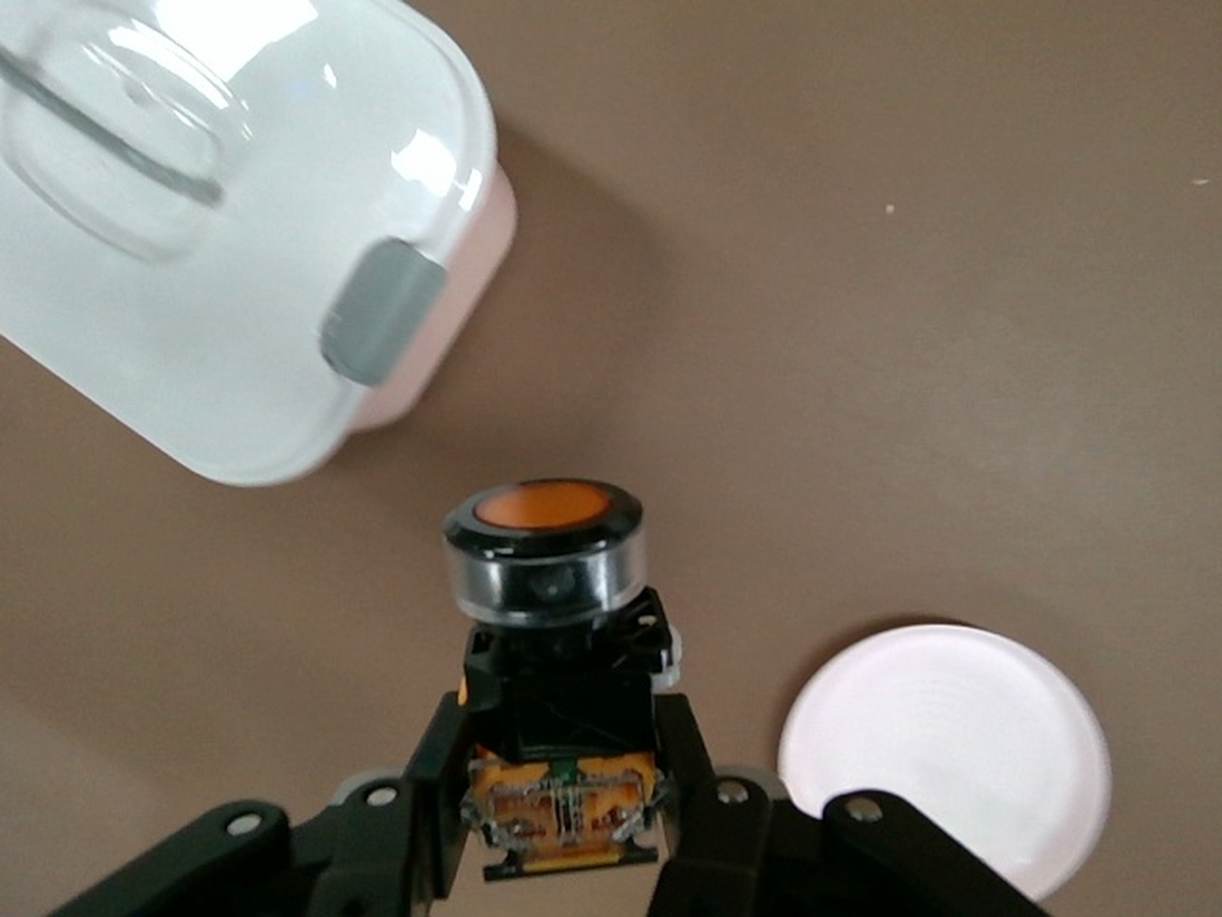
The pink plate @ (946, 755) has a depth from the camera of 45.5 cm.
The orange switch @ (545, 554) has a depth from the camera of 12.1 cm.
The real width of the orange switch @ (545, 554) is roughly 3.4 cm.
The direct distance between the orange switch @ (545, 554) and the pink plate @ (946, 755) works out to 43.2 cm.
